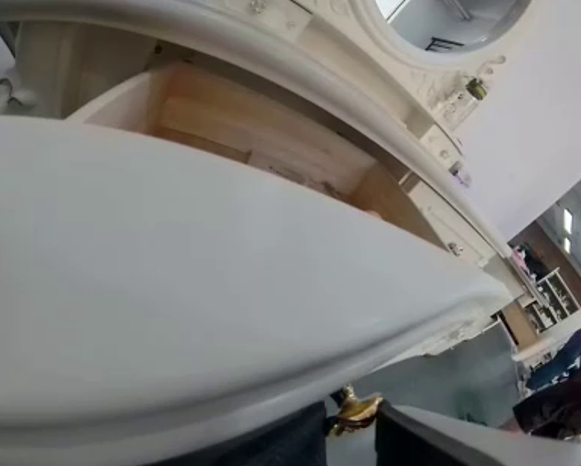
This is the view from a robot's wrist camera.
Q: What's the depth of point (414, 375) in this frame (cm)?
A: 100.1
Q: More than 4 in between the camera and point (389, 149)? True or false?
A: true
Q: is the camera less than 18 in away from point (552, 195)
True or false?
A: false
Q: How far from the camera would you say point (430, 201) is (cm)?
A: 33.2
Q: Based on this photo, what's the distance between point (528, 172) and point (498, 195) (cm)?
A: 21.7
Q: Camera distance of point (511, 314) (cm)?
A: 74.4
